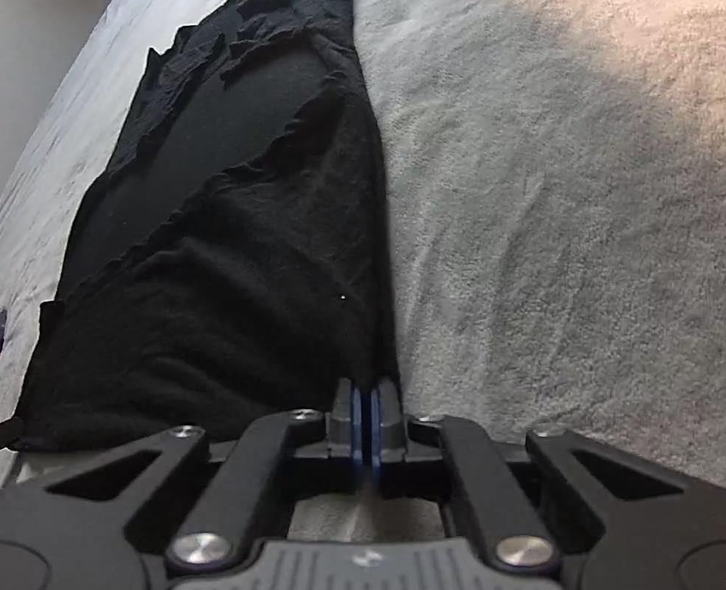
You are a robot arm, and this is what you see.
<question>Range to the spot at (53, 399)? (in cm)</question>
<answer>about 34.9 centimetres</answer>
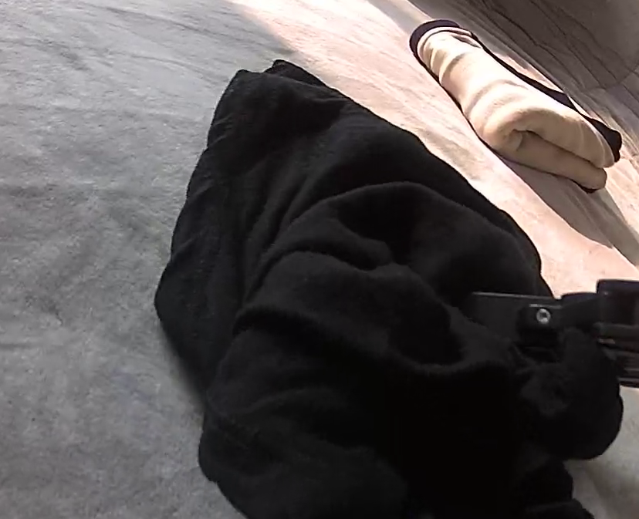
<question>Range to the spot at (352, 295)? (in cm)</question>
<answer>about 13.3 centimetres</answer>
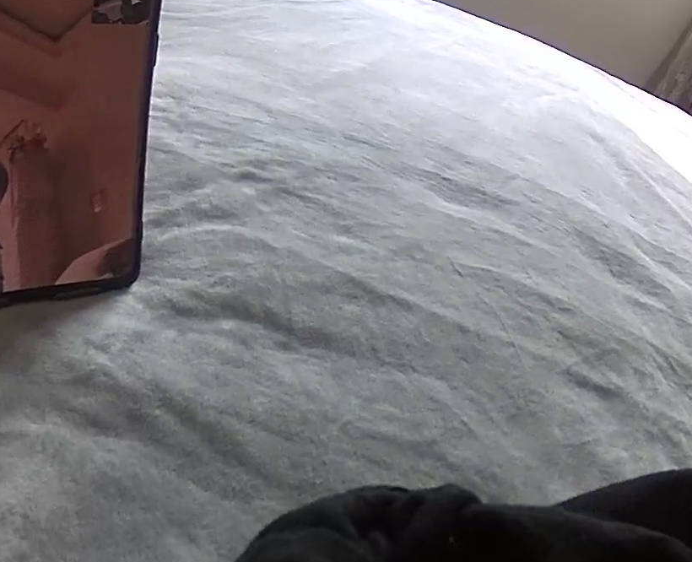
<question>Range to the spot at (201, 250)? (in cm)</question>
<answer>about 26.8 centimetres</answer>
